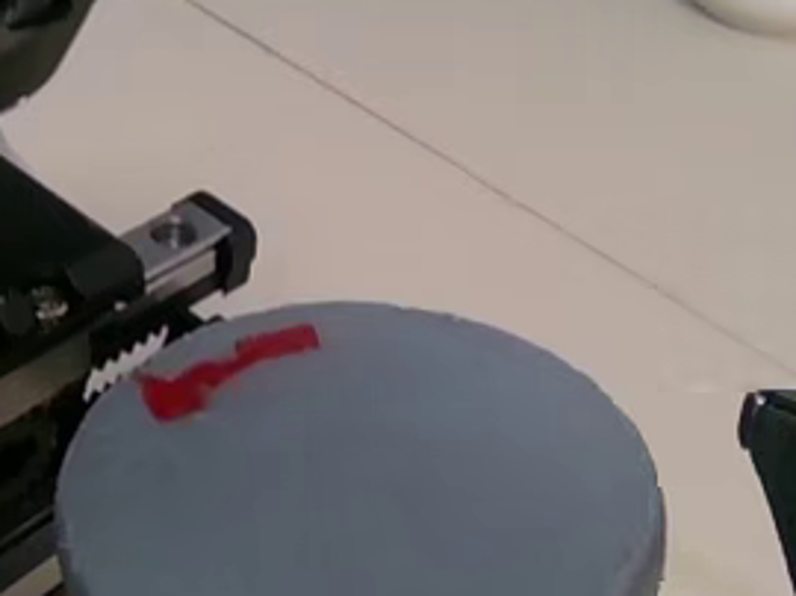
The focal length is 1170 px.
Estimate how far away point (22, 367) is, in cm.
12.5
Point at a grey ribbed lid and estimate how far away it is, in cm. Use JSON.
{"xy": [352, 520], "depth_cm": 8.9}
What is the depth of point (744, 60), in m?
0.53
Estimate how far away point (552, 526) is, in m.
0.09
